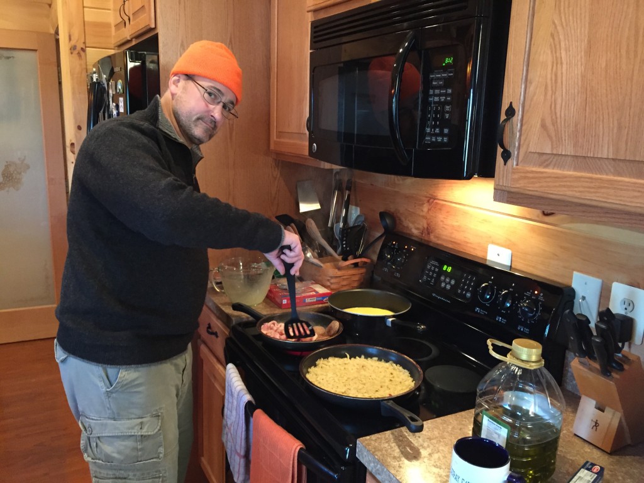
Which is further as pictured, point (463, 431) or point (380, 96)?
point (380, 96)

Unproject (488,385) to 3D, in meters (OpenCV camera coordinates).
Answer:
(0.33, 0.28, 1.04)

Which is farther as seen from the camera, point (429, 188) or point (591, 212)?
point (429, 188)

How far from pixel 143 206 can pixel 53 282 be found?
3.06 m

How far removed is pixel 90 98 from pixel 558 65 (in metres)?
2.28

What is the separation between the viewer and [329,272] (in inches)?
76.8

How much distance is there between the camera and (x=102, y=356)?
4.59 feet

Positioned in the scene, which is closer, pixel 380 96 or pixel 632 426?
pixel 632 426

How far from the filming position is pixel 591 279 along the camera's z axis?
1265 mm

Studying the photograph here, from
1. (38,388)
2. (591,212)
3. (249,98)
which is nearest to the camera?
(591,212)

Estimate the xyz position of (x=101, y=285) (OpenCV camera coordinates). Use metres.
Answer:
(-0.56, 0.11, 1.36)

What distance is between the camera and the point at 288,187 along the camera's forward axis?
7.54 feet

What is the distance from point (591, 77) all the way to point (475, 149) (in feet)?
1.06

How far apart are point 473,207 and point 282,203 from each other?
3.06ft

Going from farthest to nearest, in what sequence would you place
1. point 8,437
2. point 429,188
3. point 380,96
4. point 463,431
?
point 8,437, point 429,188, point 380,96, point 463,431

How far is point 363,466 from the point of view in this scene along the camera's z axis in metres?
1.08

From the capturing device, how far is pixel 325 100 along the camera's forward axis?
166cm

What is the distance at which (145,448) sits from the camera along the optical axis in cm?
147

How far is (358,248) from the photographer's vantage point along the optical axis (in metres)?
2.07

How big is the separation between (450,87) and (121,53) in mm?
1476

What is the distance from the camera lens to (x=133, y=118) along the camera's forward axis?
4.49ft

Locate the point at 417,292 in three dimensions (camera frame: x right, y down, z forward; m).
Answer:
(0.31, 0.16, 1.72)

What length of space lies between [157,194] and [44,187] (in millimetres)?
2971
